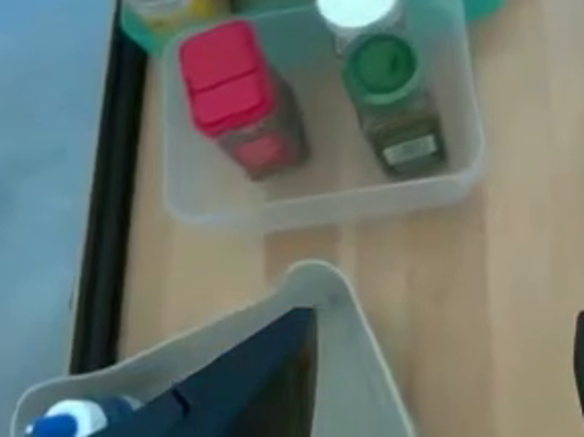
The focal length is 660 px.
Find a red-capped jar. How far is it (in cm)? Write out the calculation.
Position in the image: (244, 107)
Edge pixels: (214, 27), (266, 175)
Span in the image = sqrt((266 - 214)**2 + (175 - 27)**2) = 157 px
Physical span ~ 9.6 cm
Depth = focal length * physical span / span in the image = 660 * 9.6 / 157 = 40.4 cm
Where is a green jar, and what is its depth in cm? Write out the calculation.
Position in the image: (384, 74)
Edge pixels: (359, 117), (429, 93)
Span in the image = sqrt((429 - 359)**2 + (117 - 93)**2) = 74 px
Physical span ~ 3.8 cm
Depth = focal length * physical span / span in the image = 660 * 3.8 / 74 = 33.9 cm
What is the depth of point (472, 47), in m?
0.448
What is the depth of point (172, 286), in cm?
43.5
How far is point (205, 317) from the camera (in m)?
0.425
